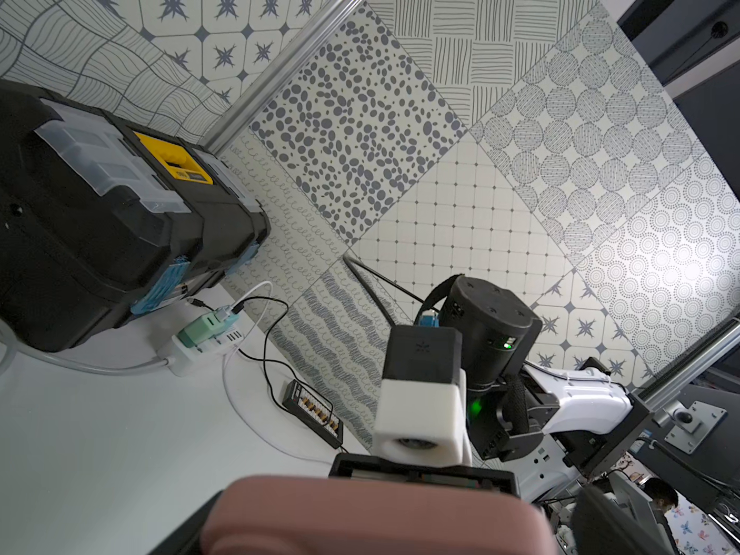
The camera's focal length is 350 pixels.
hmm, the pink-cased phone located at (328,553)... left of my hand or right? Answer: Left
